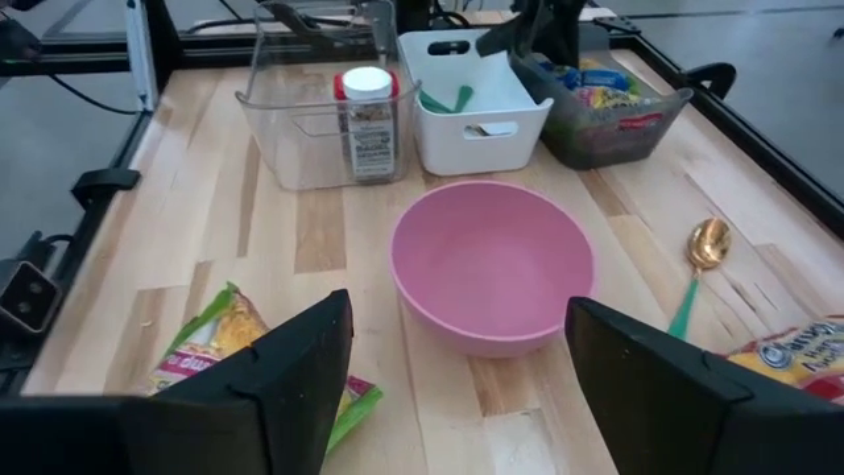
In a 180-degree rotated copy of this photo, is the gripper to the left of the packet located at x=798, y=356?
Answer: No
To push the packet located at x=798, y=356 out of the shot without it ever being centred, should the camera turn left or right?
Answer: Left
